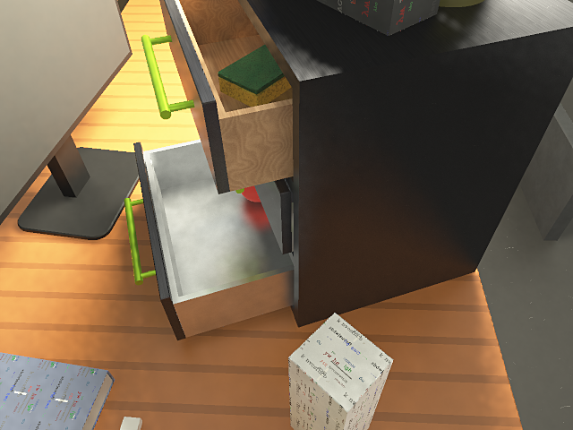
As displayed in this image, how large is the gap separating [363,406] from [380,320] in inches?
9.25

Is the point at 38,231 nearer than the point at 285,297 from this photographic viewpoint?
No

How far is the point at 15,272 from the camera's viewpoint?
2.392ft

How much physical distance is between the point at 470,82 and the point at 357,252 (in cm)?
23.5

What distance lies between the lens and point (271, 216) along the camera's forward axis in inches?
22.37

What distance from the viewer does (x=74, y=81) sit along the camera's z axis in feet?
2.508

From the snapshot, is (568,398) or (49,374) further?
(568,398)

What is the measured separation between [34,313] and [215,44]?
1.565ft

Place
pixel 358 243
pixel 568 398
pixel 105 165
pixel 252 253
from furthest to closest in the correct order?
pixel 568 398
pixel 105 165
pixel 252 253
pixel 358 243

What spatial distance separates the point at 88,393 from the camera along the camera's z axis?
56.8cm

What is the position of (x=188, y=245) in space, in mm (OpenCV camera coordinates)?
(-158, 48, 735)

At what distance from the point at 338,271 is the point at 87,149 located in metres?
0.609

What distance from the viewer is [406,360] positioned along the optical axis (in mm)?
621

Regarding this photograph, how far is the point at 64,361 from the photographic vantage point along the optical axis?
2.061 ft

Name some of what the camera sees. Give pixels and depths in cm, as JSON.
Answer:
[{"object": "box", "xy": [336, 379], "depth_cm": 40.7}, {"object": "monitor", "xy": [47, 107], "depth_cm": 70.5}, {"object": "sponge", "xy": [253, 79], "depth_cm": 53.9}]

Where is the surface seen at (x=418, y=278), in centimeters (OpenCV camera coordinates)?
(19.3, 9.2, 66.8)

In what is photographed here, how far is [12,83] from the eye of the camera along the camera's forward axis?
62.9 cm

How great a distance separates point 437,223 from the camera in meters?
0.577
